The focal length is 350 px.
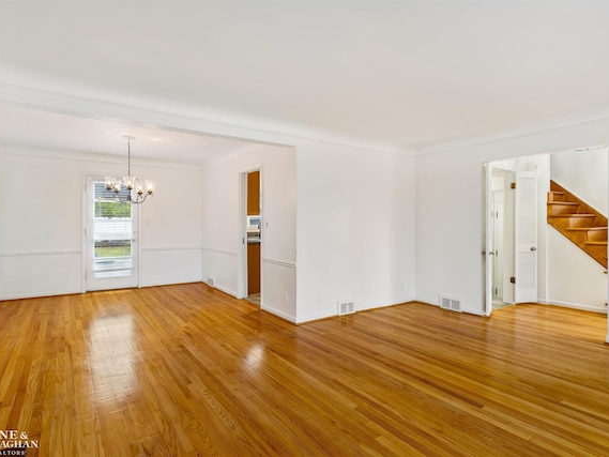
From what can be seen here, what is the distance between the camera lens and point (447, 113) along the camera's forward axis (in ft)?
12.9

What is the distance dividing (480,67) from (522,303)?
174 inches

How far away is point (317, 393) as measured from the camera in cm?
277

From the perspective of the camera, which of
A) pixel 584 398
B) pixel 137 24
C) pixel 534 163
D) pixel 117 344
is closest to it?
pixel 137 24

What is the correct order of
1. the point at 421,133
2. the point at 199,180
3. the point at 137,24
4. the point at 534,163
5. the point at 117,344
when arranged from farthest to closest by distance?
the point at 199,180
the point at 534,163
the point at 421,133
the point at 117,344
the point at 137,24

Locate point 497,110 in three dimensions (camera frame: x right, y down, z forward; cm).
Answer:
(212, -129, 380)

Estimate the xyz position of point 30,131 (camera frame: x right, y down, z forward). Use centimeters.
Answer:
(-377, -134, 495)

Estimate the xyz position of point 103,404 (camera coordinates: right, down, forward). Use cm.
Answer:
(-149, 130, 264)

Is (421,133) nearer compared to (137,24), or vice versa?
(137,24)

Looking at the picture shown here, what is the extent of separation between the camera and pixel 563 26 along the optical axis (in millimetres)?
2177

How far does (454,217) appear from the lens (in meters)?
5.29

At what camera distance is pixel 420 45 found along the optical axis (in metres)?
2.41

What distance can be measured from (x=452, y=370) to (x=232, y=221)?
173 inches

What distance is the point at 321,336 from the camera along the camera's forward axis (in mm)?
4136

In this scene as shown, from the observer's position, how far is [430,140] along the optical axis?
5243 mm

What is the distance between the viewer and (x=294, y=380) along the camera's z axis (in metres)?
3.01

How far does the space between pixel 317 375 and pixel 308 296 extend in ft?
5.52

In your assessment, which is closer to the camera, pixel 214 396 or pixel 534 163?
pixel 214 396

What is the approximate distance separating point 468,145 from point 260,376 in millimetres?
4244

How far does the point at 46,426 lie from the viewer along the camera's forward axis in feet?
7.73

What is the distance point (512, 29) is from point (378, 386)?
9.03 feet

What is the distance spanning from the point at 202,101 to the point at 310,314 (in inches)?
116

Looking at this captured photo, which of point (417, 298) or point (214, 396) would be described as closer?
point (214, 396)
